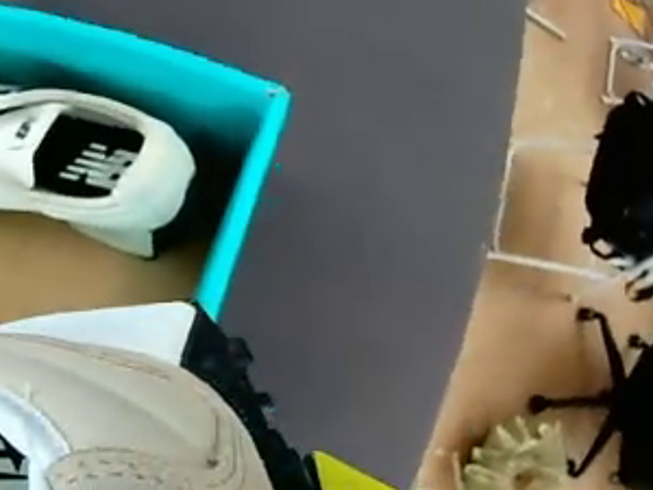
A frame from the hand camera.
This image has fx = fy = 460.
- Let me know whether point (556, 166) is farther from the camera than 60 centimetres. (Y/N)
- Y
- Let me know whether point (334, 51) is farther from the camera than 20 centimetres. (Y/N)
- Y
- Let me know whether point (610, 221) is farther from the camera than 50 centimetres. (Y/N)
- Y
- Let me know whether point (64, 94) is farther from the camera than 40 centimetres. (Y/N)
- N
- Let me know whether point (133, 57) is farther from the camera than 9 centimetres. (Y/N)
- Y
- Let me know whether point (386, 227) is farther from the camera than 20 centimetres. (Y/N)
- Y
